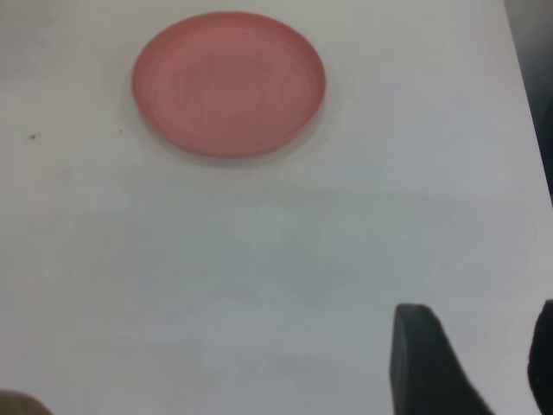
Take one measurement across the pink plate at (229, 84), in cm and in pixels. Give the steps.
Physical size ~ 20.5 cm
Edge pixels: (133, 84), (325, 84)
Size in pixels = 325 - 133 = 192 px
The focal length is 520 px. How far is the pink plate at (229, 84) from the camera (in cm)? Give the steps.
Depth = focal length * physical size / size in pixels = 520 * 20.5 / 192 = 55.5 cm
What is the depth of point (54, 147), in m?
0.532
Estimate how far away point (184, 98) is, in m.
0.565
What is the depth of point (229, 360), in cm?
42.8
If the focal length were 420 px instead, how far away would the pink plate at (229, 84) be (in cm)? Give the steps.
Depth = focal length * physical size / size in pixels = 420 * 20.5 / 192 = 44.8 cm
